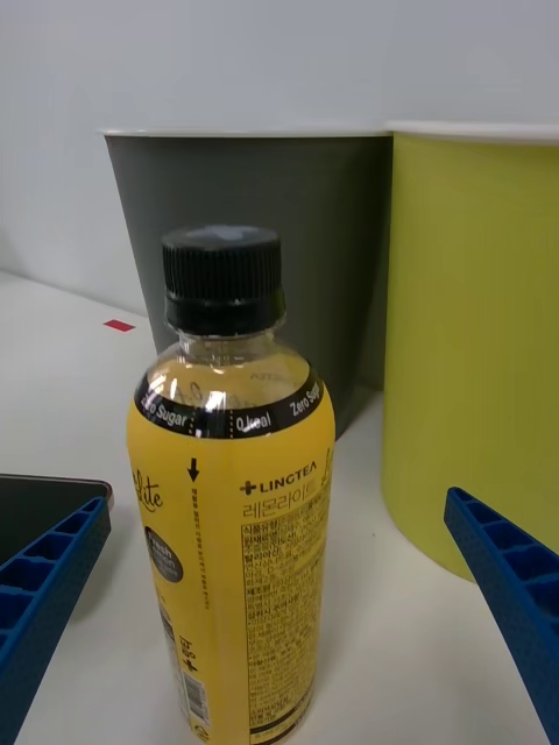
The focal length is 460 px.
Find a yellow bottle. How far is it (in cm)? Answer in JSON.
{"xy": [232, 525], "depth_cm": 11.9}
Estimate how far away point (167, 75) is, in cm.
44.6
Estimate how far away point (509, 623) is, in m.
0.100
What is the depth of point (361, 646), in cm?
23.0
